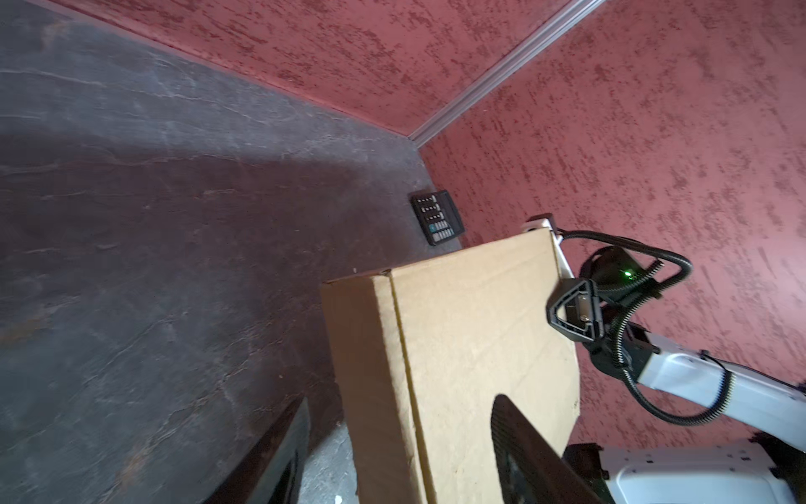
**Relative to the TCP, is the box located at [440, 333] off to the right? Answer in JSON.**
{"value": true}

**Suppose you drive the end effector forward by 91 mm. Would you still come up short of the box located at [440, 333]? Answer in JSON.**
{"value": false}

